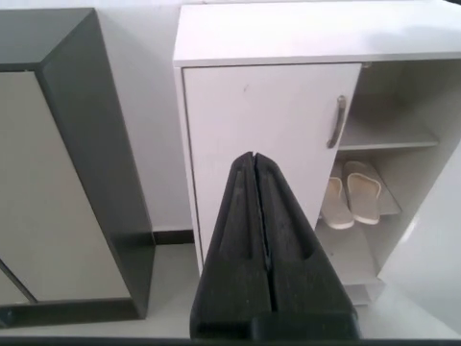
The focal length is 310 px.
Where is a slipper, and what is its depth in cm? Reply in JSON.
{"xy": [358, 172], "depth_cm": 81.6}
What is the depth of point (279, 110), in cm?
45.9
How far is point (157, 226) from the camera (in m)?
1.017
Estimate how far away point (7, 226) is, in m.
0.586
